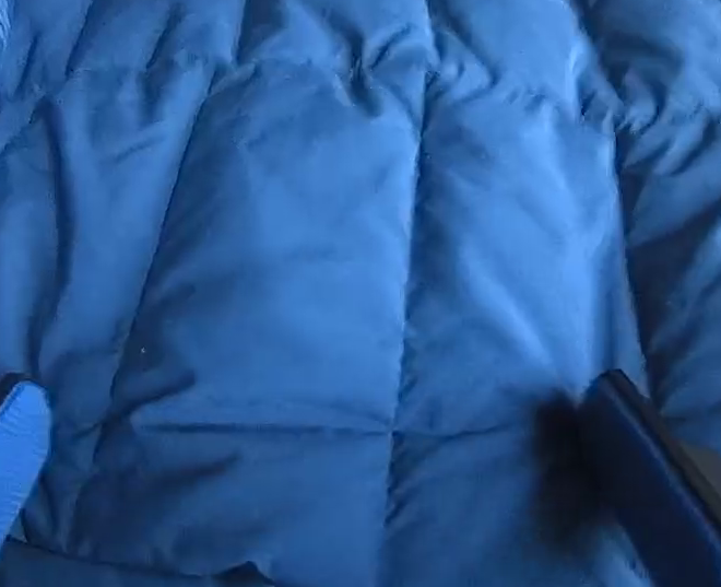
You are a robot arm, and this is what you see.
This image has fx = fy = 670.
Checking: how far is pixel 201,122 from my camera right now? Give it in cm. Just the number.
=> 15.9
Is pixel 316,563 or pixel 685,563 the nearer one?
=> pixel 685,563
Need the farther of the large blue quilted puffer jacket seen at 319,221 and pixel 345,50 from the camera.
=> pixel 345,50
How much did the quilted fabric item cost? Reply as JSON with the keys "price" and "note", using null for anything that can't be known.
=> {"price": null, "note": "The photo doesn't show what it cost, so I can't tell."}
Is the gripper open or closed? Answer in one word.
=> Open
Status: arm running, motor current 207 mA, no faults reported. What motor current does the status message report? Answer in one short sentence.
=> The reported motor current is 207 mA.
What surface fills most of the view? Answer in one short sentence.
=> Most of the view is filled with puffy, quilted fabric that looks blue.
